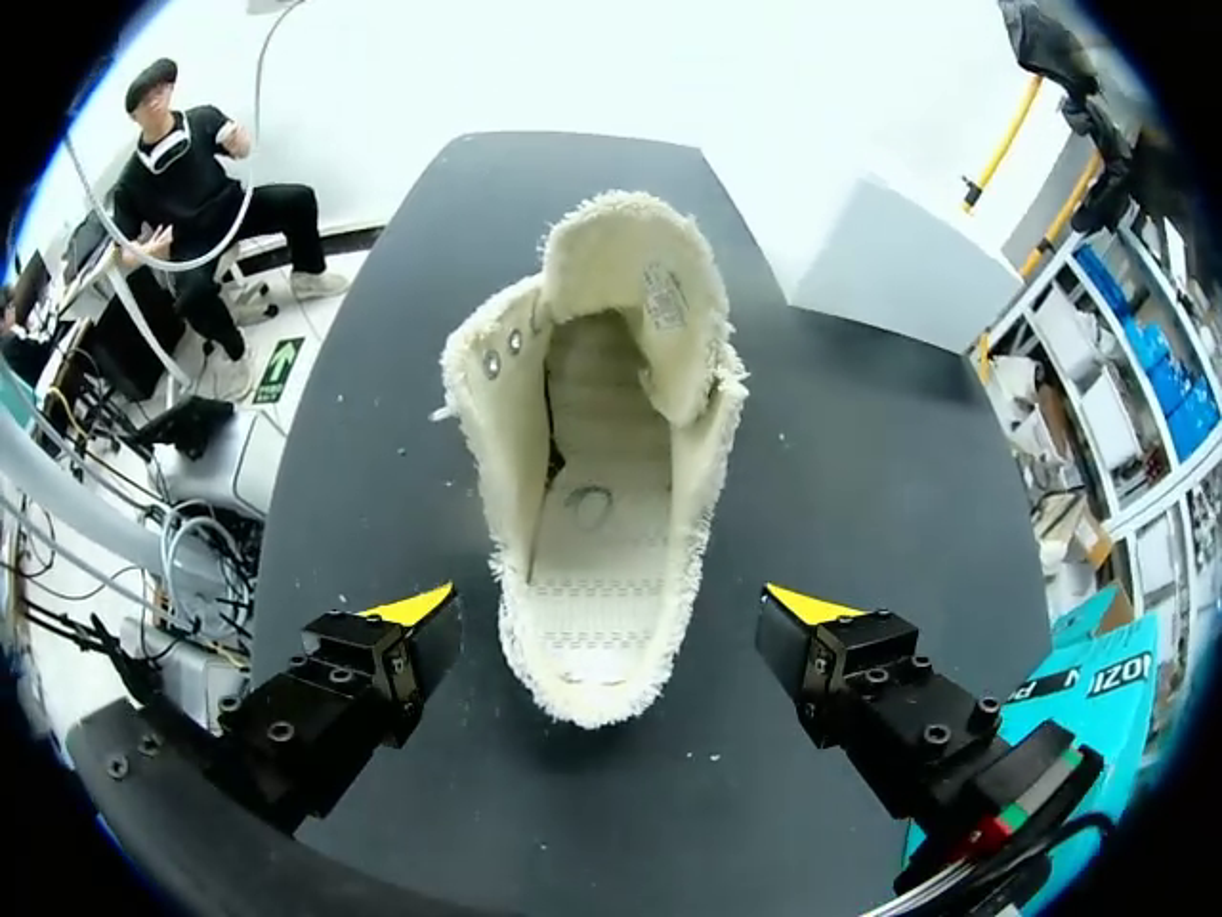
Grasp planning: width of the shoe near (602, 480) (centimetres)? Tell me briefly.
Something like 8.8 centimeters.
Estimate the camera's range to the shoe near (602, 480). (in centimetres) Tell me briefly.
Close to 20.2 centimeters.
